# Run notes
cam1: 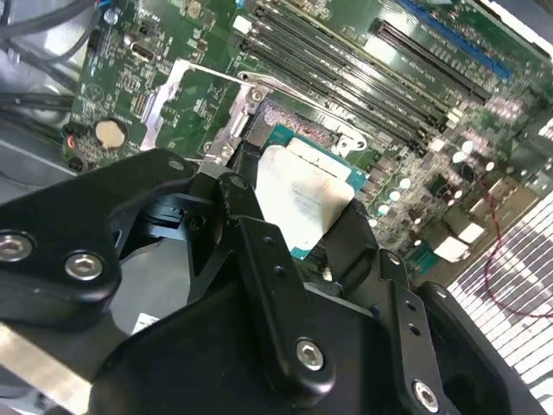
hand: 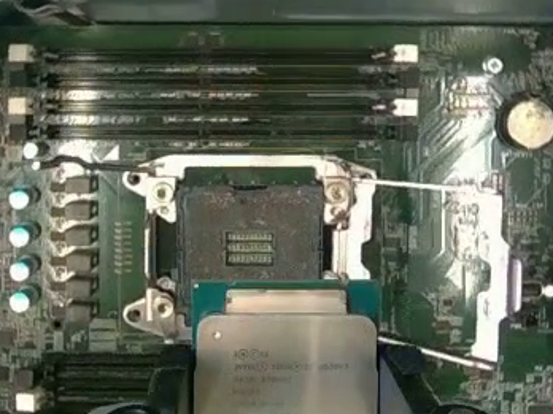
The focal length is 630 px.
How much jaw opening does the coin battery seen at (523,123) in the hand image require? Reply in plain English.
25 mm, roughly.
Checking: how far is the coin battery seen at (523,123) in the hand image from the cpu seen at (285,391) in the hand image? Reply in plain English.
About 161 mm, straight-line.
